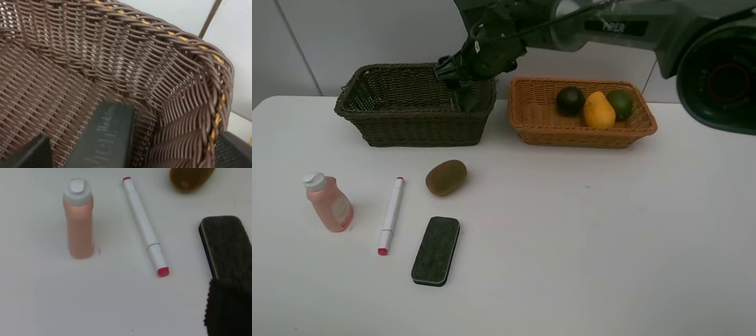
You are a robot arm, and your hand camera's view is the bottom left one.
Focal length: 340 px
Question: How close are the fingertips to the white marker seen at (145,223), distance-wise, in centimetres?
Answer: Something like 32.8 cm.

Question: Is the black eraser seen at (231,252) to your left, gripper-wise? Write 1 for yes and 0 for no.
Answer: 0

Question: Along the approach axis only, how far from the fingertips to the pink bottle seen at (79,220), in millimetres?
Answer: 231 mm from the fingertips.

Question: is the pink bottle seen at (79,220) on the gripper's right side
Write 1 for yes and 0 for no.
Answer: 0

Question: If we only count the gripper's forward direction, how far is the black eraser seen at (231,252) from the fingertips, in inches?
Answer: The black eraser seen at (231,252): 10.1 in.

